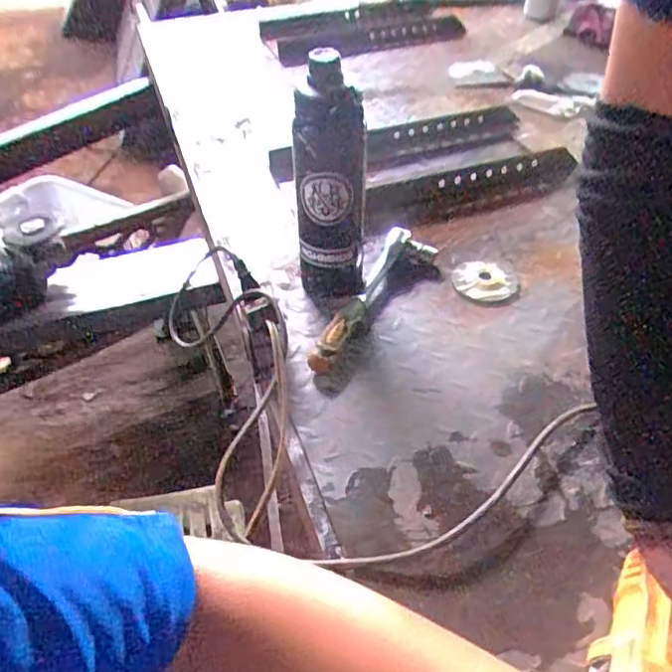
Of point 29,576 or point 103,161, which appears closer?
point 29,576

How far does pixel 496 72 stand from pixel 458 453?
107.0cm

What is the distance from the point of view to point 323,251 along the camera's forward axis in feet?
2.251

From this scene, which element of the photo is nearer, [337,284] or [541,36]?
[337,284]

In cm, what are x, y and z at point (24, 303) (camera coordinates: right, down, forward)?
(-43.6, -4.5, 82.9)

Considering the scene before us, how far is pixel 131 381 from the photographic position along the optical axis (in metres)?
1.995

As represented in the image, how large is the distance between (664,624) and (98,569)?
35.3cm

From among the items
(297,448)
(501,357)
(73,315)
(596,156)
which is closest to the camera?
(596,156)

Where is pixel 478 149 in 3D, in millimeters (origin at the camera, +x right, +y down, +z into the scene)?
(251, -328, 1040)

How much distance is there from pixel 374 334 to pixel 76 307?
450mm

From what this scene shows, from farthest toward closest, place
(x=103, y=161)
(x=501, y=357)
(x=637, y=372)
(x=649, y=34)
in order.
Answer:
(x=103, y=161), (x=501, y=357), (x=637, y=372), (x=649, y=34)

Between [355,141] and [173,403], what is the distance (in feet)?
5.135

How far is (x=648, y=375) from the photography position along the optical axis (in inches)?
17.50

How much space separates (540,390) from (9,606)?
19.77 inches

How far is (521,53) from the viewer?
4.652 ft

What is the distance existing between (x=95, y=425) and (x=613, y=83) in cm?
190.8

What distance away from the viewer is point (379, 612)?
0.330 m

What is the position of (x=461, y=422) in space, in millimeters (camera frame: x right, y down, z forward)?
(123, 85, 580)

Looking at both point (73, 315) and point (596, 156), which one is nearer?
point (596, 156)

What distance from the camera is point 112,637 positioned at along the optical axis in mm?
283

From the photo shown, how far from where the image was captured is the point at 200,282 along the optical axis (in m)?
0.856

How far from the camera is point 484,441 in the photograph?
0.566 metres

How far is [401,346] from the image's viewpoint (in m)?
0.660
